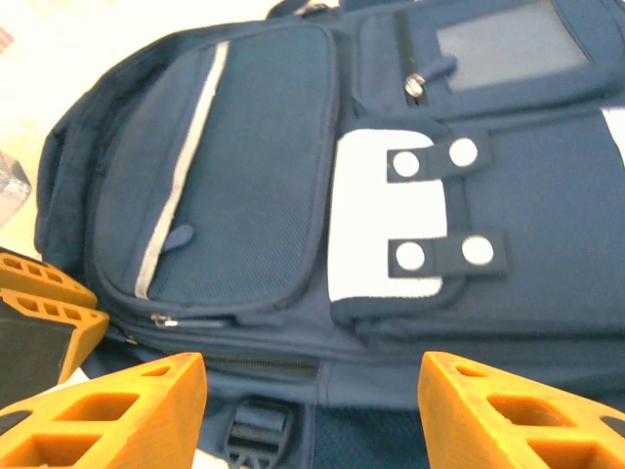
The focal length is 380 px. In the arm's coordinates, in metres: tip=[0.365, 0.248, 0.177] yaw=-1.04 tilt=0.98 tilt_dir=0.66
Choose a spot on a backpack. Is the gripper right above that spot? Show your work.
Backpack: at (342, 175)
Where the gripper would land: (361, 411)
Error right in the picture ~ -0.002 m
Error up in the picture ~ 0.131 m
Picture right, in the arm's axes = (cos(yaw), sin(yaw)) = (cos(-1.04), sin(-1.04)) = (0.506, -0.862)
Picture up, in the arm's axes = (-sin(yaw), cos(yaw)) = (0.862, 0.506)
Move = error right * picture right + error up * picture up = -0.002 * (0.506, -0.862) + 0.131 * (0.862, 0.506) = (0.112, 0.068) m
Goal = tip + move = (0.365, 0.248) + (0.112, 0.068) = (0.477, 0.316) m
Distance to move = sqrt(0.112**2 + 0.068**2) = 0.131 m
Lined up (within 0.02 m)? 0.131 >= 0.02, so no
